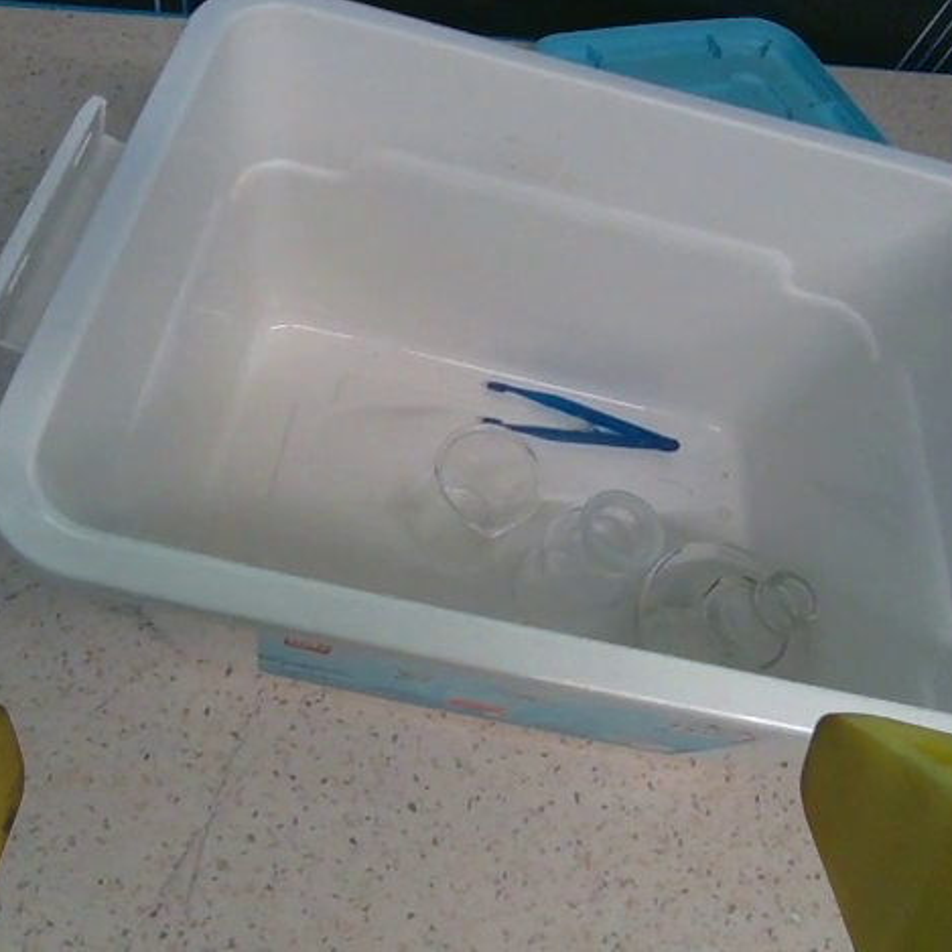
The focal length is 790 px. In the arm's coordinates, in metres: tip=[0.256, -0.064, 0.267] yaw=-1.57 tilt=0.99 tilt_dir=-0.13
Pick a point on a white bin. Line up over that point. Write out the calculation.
White bin: at (368, 212)
Where the gripper would land: (286, 855)
Offset right in the picture ~ 0.011 m
Offset up in the picture ~ 0.258 m
Picture right, in the arm's axes = (cos(yaw), sin(yaw)) = (cos(-1.57), sin(-1.57)) = (0.001, -1.000)
Picture up, in the arm's axes = (-sin(yaw), cos(yaw)) = (1.000, 0.001)
Move = offset right * picture right + offset up * picture up = 0.011 * (0.001, -1.000) + 0.258 * (1.000, 0.001) = (0.258, -0.011) m
New position = tip + move = (0.256, -0.064) + (0.258, -0.011) = (0.514, -0.075) m
Length of the move = sqrt(0.258**2 + (-0.011)**2) = 0.258 m
Lined up before moving (within 0.02 m)? 0.258 >= 0.02, so no
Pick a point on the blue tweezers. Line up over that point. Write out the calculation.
Blue tweezers: at (607, 429)
Where the gripper would land: (286, 855)
Offset right in the picture ~ 0.157 m
Offset up in the picture ~ 0.211 m
Picture right, in the arm's axes = (cos(yaw), sin(yaw)) = (cos(-1.57), sin(-1.57)) = (0.001, -1.000)
Picture up, in the arm's axes = (-sin(yaw), cos(yaw)) = (1.000, 0.001)
Move = offset right * picture right + offset up * picture up = 0.157 * (0.001, -1.000) + 0.211 * (1.000, 0.001) = (0.211, -0.157) m
New position = tip + move = (0.256, -0.064) + (0.211, -0.157) = (0.467, -0.221) m
Length of the move = sqrt(0.211**2 + (-0.157)**2) = 0.263 m
Lined up before moving (within 0.02 m)? 0.263 >= 0.02, so no
